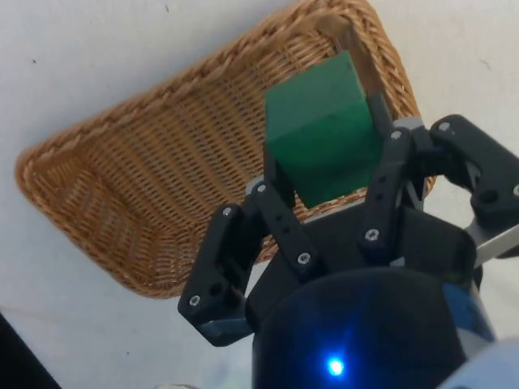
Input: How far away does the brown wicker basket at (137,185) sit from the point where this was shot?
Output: 45.1 cm.
